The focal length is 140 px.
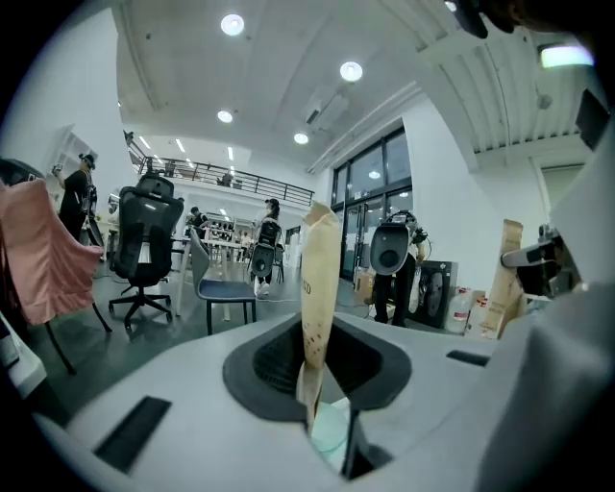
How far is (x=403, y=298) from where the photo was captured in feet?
3.877

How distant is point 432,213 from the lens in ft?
6.977

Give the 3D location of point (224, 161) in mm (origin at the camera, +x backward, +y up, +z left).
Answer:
(-5699, 3836, 3960)

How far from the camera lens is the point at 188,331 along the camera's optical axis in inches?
33.93

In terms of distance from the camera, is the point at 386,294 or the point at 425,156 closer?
the point at 386,294

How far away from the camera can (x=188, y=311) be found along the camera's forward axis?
1.126 meters

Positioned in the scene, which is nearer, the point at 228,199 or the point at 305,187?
the point at 228,199

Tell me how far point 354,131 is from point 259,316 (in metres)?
5.154

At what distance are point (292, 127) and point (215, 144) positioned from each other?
128.63 inches

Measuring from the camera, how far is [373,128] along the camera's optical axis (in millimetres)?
3357

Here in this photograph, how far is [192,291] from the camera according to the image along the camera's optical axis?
5.283 ft

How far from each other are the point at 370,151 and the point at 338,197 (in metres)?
1.992

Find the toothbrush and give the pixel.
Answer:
(319,288)

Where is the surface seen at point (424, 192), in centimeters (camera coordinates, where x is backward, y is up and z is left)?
(-227.1, 98.2, -220.5)

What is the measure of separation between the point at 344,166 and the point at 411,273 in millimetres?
5168

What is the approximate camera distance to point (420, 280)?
1.570 metres

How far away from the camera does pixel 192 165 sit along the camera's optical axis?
4.499 meters

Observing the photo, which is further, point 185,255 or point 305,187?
point 305,187
